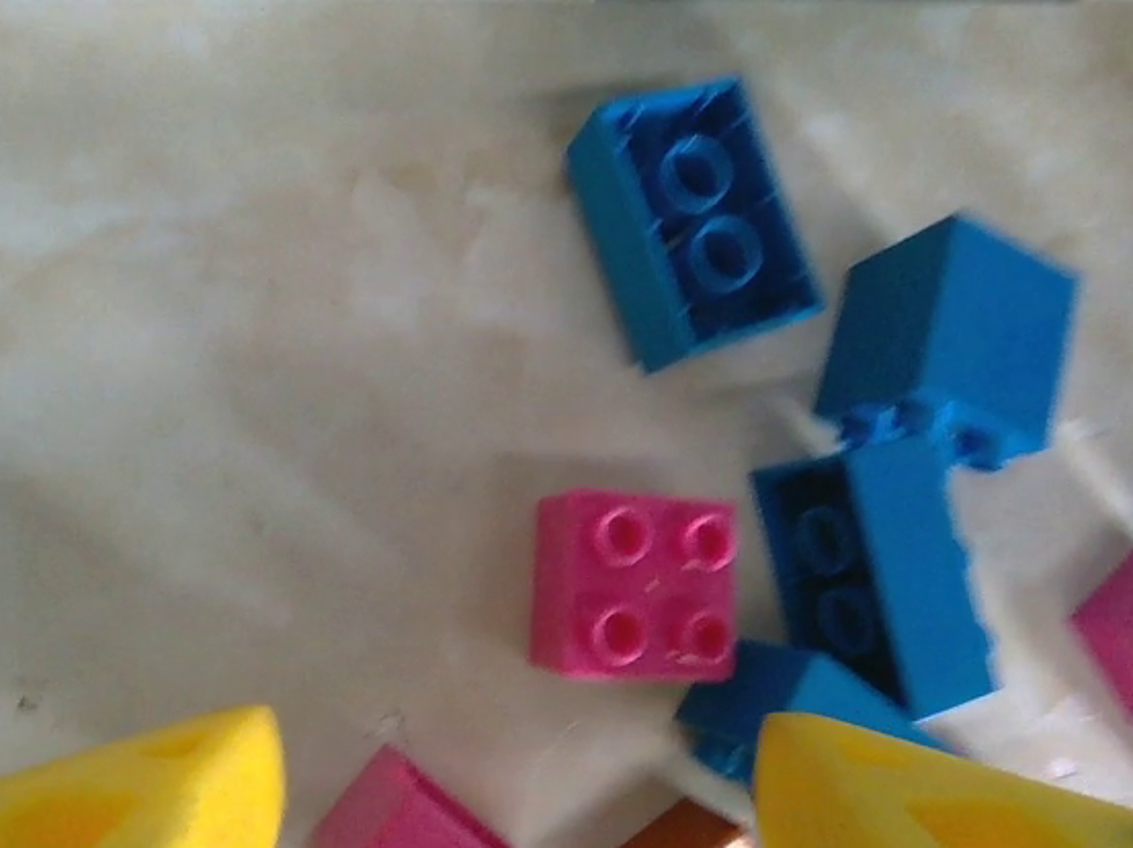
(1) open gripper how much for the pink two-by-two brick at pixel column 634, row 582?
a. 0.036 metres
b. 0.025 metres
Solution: a.
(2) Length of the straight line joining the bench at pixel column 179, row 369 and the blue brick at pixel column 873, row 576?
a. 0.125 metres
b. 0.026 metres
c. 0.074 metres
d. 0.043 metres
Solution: a.
